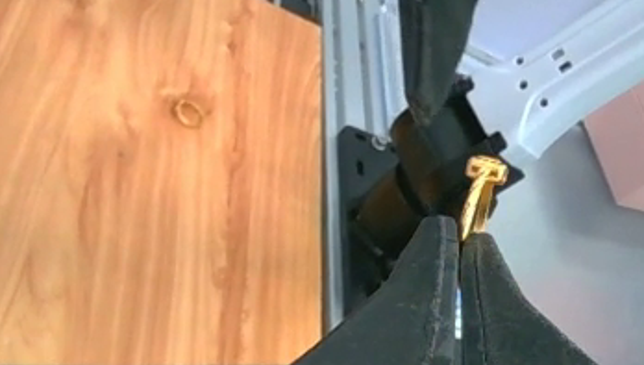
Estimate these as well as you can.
Determine whether pixel column 128, row 97 or pixel column 628, row 97 is closer to the camera. Reply in plain English.
Between pixel column 128, row 97 and pixel column 628, row 97, the one more in the foreground is pixel column 128, row 97.

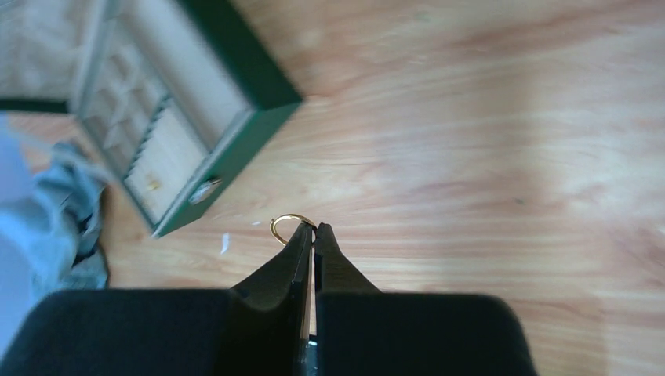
Determine whether pixel column 186, row 240 or pixel column 528, row 159 is closer to the camera. Reply in plain English.
Between pixel column 186, row 240 and pixel column 528, row 159, the one more in the foreground is pixel column 528, row 159.

